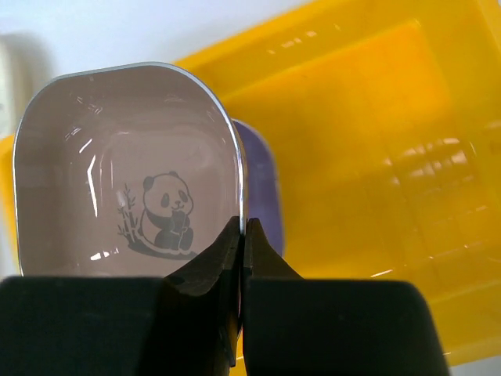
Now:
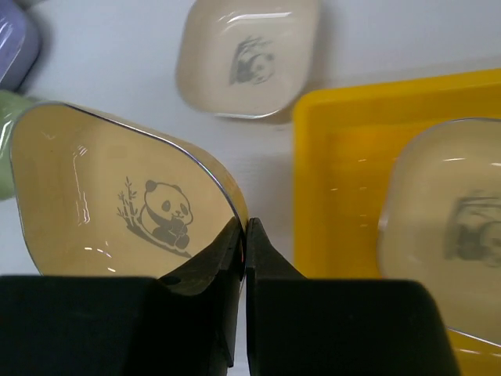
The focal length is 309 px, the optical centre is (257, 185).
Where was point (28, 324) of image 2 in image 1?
on the gripper
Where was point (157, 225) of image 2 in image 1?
moved
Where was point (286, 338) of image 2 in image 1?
on the gripper
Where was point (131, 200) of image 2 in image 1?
moved
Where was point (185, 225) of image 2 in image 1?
moved
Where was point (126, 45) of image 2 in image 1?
out of view
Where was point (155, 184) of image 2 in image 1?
moved
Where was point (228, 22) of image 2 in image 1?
out of view
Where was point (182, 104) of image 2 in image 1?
out of view
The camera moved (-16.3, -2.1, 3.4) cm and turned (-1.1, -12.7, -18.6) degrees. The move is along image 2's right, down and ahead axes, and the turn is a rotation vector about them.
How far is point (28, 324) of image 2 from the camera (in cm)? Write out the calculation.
Same point in image 1: it moves with the camera, so can't triangulate
Depth ≈ 3.1 cm
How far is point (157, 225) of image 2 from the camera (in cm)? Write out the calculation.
Same point in image 1: it moved, so can't triangulate
Depth ≈ 19.0 cm
